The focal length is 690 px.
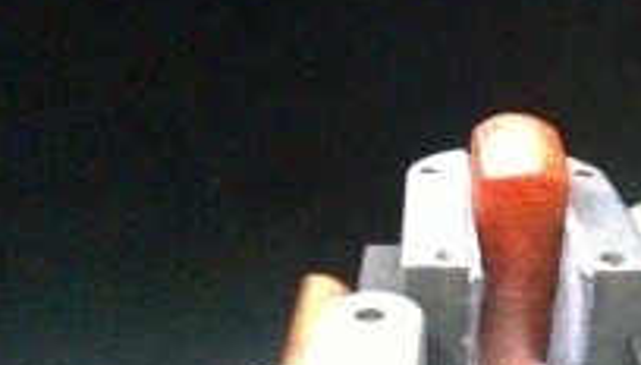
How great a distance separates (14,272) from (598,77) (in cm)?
106.3

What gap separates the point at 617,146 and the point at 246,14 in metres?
0.806

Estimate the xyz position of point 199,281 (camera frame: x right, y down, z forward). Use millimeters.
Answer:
(-193, 163, 1187)

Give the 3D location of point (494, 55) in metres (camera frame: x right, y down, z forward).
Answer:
(0.315, -0.230, 1.194)

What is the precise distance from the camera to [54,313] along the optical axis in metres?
1.139

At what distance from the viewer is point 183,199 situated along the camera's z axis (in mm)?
1129

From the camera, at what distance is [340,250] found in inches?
48.88

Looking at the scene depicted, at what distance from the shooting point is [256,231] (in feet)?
3.885

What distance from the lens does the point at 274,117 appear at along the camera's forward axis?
1122mm

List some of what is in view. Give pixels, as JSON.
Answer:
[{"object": "red-brown knife handle", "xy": [520, 202]}]

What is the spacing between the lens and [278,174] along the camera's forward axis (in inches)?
45.60

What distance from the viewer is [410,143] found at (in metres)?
1.206

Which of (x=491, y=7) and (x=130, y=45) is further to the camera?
(x=491, y=7)

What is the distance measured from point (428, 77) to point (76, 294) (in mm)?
663

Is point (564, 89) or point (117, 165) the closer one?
point (117, 165)

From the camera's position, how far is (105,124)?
105.7cm

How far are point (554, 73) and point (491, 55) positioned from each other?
0.148 metres
